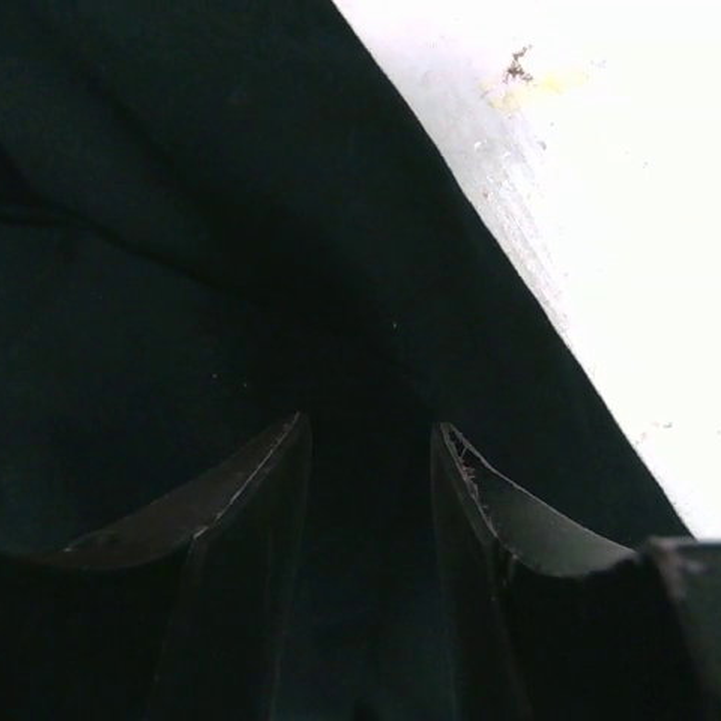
> How far forward is the black cloth located at <191, 232>, measured from the fingertips along where the gripper points?
A. 1.6 inches
B. 0.9 inches
A. 1.6 inches
> Horizontal alignment with the black cloth located at <191, 232> requires moving which way, left or right?
A. left
B. right
A. left
